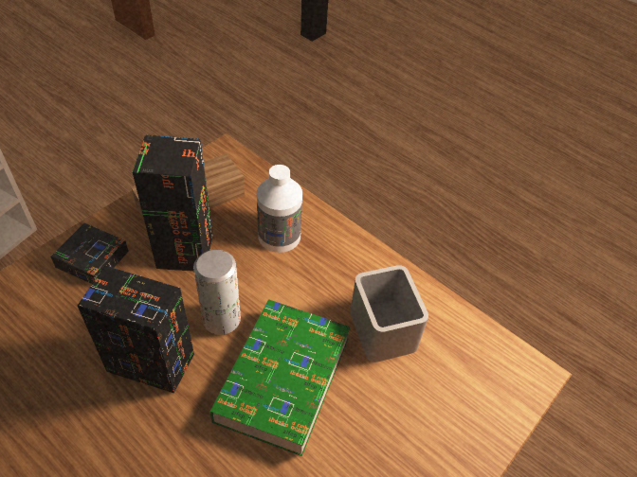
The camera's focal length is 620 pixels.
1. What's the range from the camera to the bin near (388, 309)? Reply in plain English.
Estimated at 92.2 cm.
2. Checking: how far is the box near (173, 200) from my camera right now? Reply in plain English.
Around 83.2 cm.
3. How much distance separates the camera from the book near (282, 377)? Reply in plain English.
Roughly 80.8 cm.
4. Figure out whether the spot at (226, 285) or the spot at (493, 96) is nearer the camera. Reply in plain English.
the spot at (226, 285)
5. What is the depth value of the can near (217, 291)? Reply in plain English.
About 79.8 cm from the camera.
